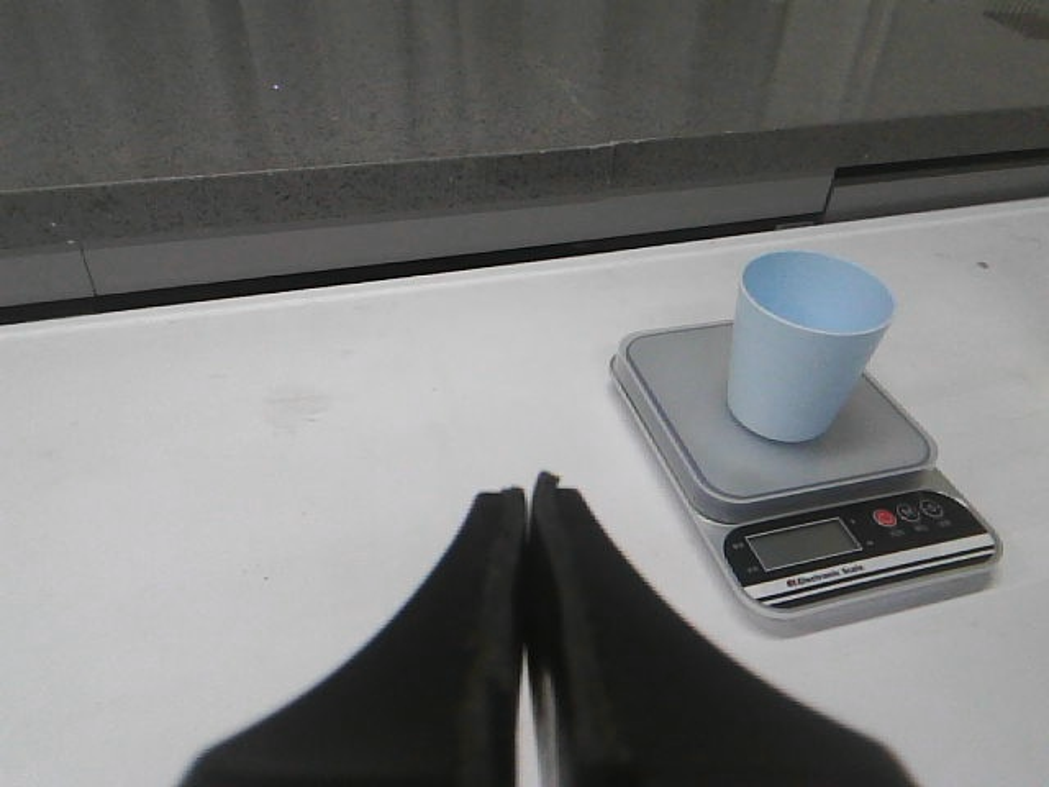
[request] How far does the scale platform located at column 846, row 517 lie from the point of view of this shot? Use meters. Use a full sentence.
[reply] In this image, the depth of the scale platform located at column 846, row 517 is roughly 0.417 meters.
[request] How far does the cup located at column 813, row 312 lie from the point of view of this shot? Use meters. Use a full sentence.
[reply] In this image, the depth of the cup located at column 813, row 312 is roughly 0.442 meters.
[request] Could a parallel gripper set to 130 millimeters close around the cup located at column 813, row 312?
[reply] yes
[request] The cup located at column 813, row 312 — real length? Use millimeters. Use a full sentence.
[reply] The estimate for the length of the cup located at column 813, row 312 is 101 millimeters.
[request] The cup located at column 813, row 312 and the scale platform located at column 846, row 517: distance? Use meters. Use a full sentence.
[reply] The estimated distance from the scale platform located at column 846, row 517 to the cup located at column 813, row 312 is 0.110 meters.
